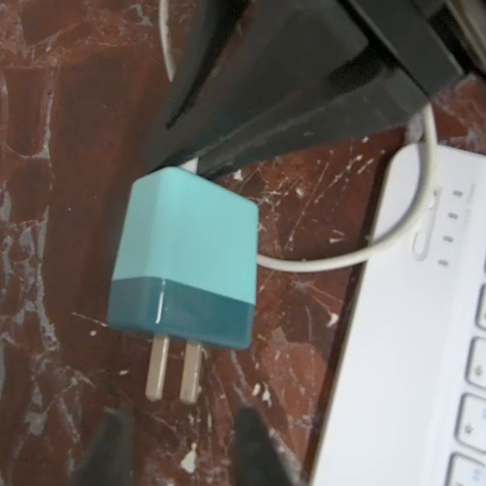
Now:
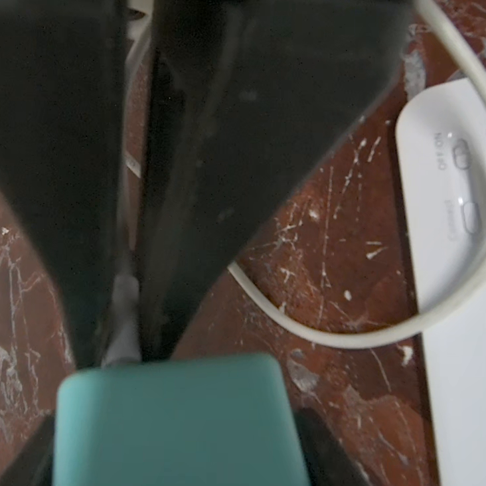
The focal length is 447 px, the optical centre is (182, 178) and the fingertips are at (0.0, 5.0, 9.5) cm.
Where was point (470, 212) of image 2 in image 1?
[422, 239]
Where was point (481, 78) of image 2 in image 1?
[461, 154]
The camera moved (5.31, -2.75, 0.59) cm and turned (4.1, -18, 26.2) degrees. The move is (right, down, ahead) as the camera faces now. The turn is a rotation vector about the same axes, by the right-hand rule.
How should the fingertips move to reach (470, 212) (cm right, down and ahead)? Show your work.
In image 1: (422, 239)
Lens distortion: small
Corrected for the turn = (422, 239) rotated by (-4.1, 18, -26.2) degrees = (657, 110)
Parallax in x = 657 - 470 = 187 px
Pixels from centre = 657 - 182 = 475 px
Depth = (focal length * move right - pixels from centre * move ahead) / parallax = (447 * 5.31 - 475 * 0.59) / 187 = (2373.57 - 280.25) / 187 = 2093.32 / 187 = 11.2 cm
Right of the camera = (x - centre x) * depth / focal length = (470 - 182) * 11.2 / 447 = 7.2 cm
Down from the camera = (y - centre y) * depth / focal length = (212 - 178) * 11.2 / 447 = 0.9 cm
From the fingertips = (right, down, depth) - fingertips = (7.2, 0.9, 11.2) - (0.0, 5.0, 9.5) = (7.2, -4.1, 1.7) cm
Between the fingers? no
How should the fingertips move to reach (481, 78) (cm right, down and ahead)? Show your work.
In image 1: (461, 154)
Lens distortion: small
Corrected for the turn = (461, 154) rotated by (-4.1, 18, -26.2) degrees = (653, -10)
Parallax in x = 653 - 481 = 172 px
Pixels from centre = 653 - 182 = 471 px
Depth = (focal length * move right - pixels from centre * move ahead) / parallax = (447 * 5.31 - 471 * 0.59) / 172 = (2373.57 - 277.89) / 172 = 2095.68 / 172 = 12.2 cm
Right of the camera = (x - centre x) * depth / focal length = (481 - 182) * 12.2 / 447 = 8.2 cm
Down from the camera = (y - centre y) * depth / focal length = (78 - 178) * 12.2 / 447 = -2.7 cm
From the fingertips = (right, down, depth) - fingertips = (8.2, -2.7, 12.2) - (0.0, 5.0, 9.5) = (8.2, -7.7, 2.7) cm
Between the fingers? no
